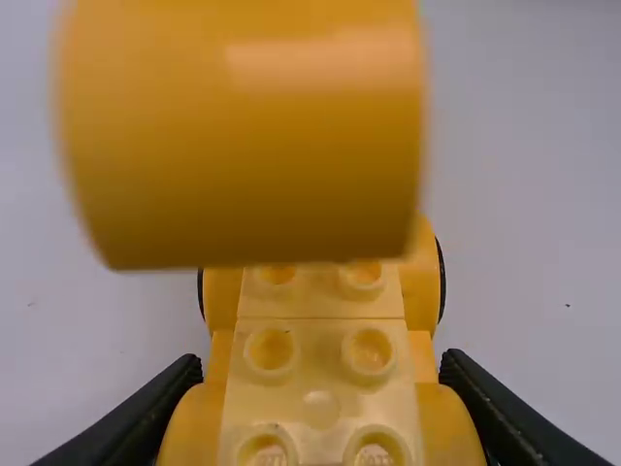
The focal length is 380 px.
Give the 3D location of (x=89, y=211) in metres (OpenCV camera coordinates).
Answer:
(-0.021, -0.002, 0.035)

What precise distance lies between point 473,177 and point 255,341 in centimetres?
11.8

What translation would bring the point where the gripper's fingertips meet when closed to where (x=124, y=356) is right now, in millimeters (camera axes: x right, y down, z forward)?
(-56, 0, 12)

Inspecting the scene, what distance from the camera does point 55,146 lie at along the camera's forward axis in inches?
6.48

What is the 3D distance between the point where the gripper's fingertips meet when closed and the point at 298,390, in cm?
3.3

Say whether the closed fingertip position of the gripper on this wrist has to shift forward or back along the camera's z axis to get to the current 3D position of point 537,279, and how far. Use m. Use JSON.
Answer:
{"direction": "forward", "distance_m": 0.027}

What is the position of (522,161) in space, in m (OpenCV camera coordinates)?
(0.084, -0.031, 0.156)

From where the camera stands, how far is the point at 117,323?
113 millimetres

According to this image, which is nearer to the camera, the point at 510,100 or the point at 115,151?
the point at 115,151

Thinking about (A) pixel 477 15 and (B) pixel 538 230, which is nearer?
(B) pixel 538 230

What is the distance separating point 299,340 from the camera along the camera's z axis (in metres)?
0.069

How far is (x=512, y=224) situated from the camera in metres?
0.135

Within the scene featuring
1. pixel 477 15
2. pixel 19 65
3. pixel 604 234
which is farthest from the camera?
pixel 477 15

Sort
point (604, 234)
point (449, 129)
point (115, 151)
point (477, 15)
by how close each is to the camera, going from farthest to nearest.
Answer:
point (477, 15) → point (449, 129) → point (604, 234) → point (115, 151)

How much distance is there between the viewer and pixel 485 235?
0.435 feet

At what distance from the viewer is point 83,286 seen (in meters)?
0.121

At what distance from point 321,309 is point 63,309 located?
91 millimetres

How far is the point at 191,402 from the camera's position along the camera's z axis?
0.221 feet

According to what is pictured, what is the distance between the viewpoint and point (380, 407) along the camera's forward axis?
0.203 feet

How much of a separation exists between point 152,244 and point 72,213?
0.422 ft

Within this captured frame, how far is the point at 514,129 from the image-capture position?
0.169 meters

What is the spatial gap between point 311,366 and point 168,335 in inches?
2.46

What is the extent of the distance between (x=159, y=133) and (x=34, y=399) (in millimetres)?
106

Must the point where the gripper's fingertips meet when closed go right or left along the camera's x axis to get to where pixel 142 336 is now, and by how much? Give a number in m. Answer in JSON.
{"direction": "left", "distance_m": 0.052}

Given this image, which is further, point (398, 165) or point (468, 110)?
point (468, 110)

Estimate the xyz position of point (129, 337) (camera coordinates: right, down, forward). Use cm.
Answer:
(-5.6, 3.0, 11.1)

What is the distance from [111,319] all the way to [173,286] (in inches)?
0.79
